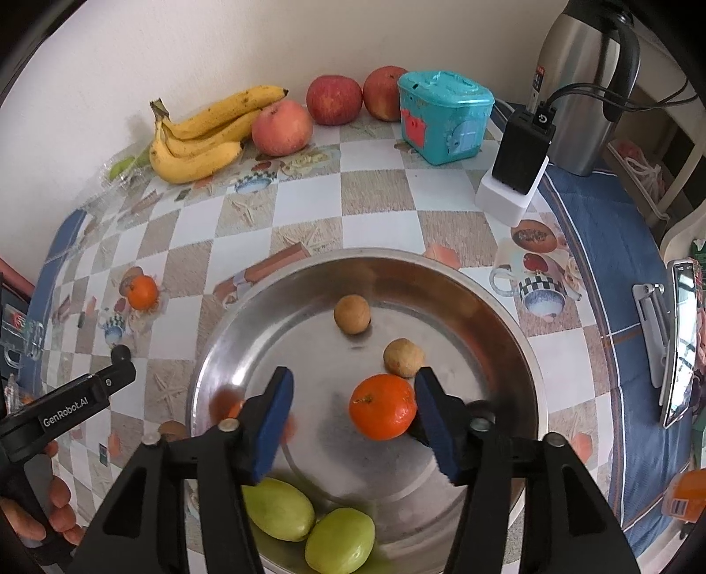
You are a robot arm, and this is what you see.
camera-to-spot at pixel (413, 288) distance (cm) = 18.2
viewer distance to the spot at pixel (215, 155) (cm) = 26.7
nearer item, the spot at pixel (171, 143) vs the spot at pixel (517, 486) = spot at pixel (517, 486)
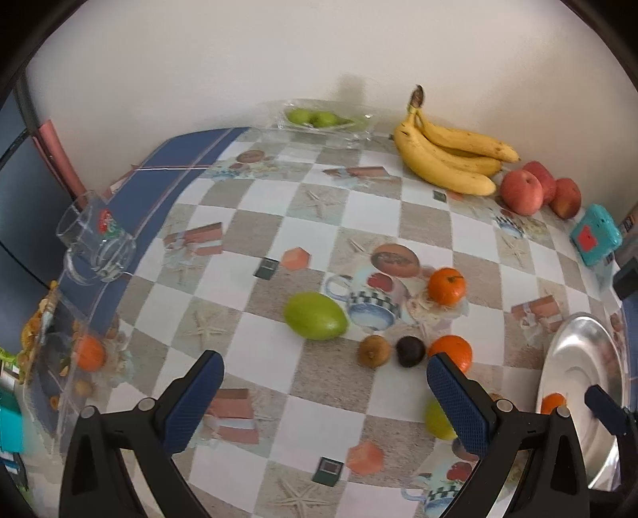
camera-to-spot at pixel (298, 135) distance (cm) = 39.3
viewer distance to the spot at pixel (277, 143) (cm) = 38.0
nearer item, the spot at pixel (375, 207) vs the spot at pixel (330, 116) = spot at pixel (375, 207)
